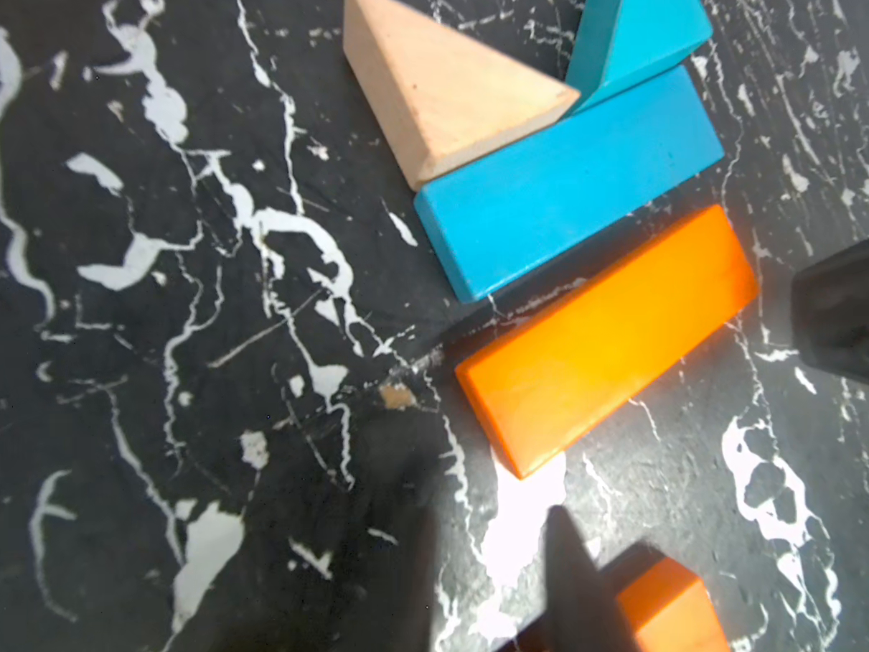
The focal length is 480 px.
- Quick check: how far is the orange block at (554, 375) from the triangle at (458, 100)?
[1] 0.06 metres [2] 0.04 metres
- 1
- How broad is the orange block at (554, 375)? A rough figure will do.
- 0.03 metres
